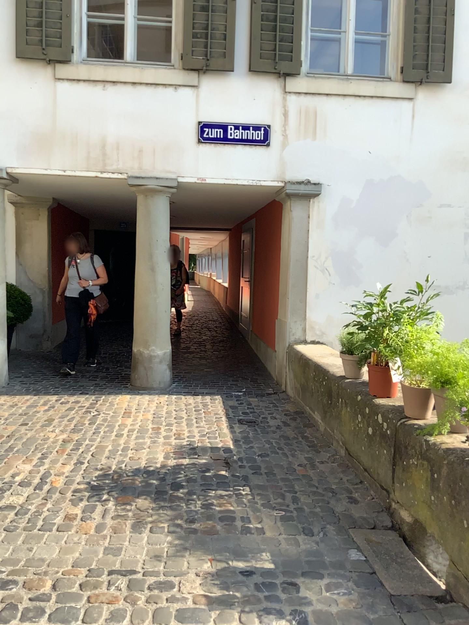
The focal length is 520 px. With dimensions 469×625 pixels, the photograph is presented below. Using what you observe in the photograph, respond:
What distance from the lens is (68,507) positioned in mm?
2918

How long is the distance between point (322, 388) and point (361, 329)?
1.02 metres

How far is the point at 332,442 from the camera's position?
13.5ft

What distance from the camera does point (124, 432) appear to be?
4238mm

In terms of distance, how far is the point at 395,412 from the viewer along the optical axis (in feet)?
9.86

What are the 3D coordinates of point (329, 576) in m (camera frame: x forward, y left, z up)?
(2.43, -0.44, -1.24)

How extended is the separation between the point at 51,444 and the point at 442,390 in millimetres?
2763

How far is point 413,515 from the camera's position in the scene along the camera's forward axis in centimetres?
280

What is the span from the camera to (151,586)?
2268 mm

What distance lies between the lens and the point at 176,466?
3590mm

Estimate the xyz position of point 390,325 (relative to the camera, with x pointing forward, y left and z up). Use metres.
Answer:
(3.37, -1.01, -0.09)

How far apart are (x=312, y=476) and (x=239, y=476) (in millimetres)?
499

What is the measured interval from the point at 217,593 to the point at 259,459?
157 centimetres

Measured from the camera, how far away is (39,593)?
2.17 metres

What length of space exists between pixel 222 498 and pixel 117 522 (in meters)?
0.66

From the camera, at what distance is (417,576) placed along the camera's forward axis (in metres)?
2.50

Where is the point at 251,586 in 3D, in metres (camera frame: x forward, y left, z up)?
(2.32, -0.07, -1.23)
